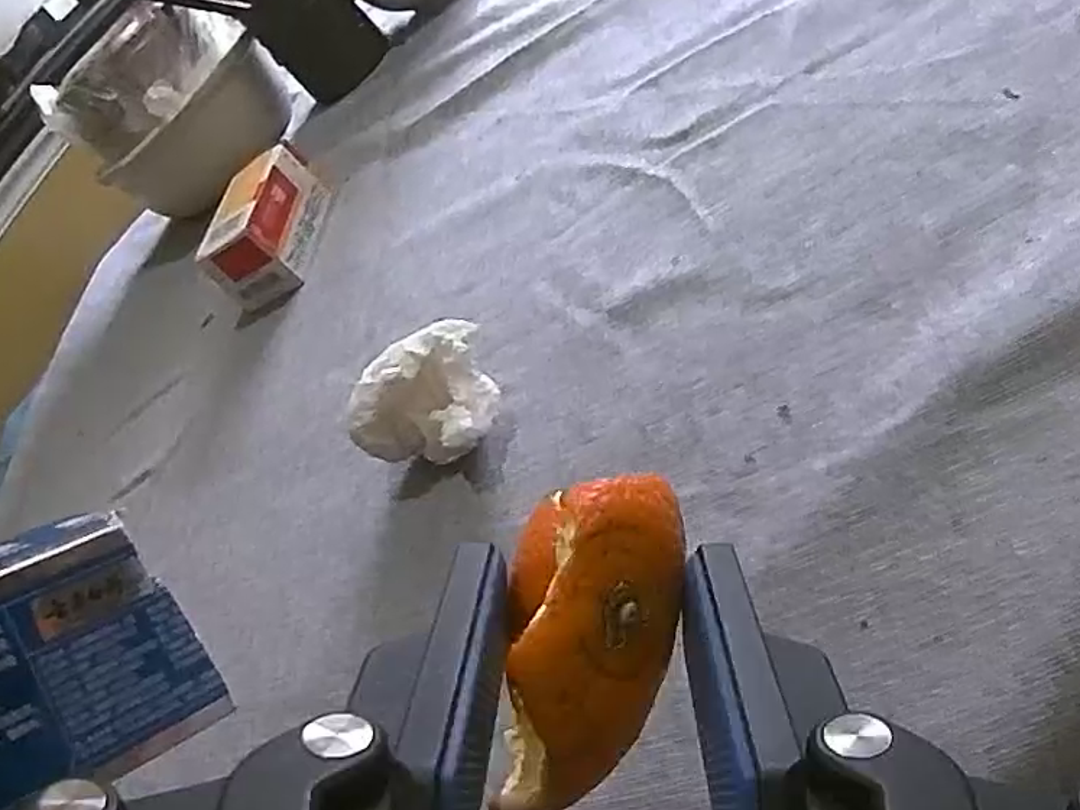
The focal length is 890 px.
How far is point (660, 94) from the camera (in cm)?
37.4
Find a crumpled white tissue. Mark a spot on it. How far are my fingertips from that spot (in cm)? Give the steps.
Where the fingertips would meet: pixel (590, 575), depth ≈ 12.9 cm
Crumpled white tissue: pixel (424, 392), depth ≈ 28.5 cm
Forward = object depth − fingertip depth = 28.5 − 12.9 = 15.6 cm
Right of the fingertips ≈ -5.3 cm
Down from the fingertips ≈ -1.6 cm
Total distance = √(forward² + right² + down²) = √(15.6² + (-5.3)² + (-1.6)²) = 16.6 cm
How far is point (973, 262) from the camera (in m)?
0.226
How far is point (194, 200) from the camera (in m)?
0.640
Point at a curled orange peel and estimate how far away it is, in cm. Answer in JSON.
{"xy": [593, 650], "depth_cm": 10.6}
